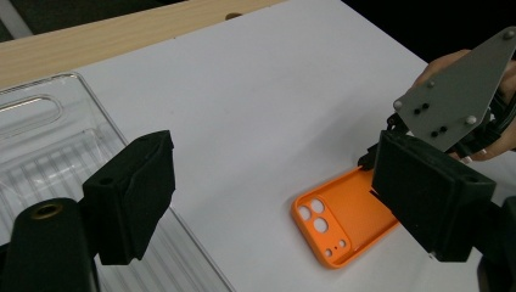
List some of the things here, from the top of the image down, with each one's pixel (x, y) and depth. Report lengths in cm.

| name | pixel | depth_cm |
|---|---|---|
| clear plastic tray | [55, 133] | 25.3 |
| orange phone case | [340, 219] | 28.0 |

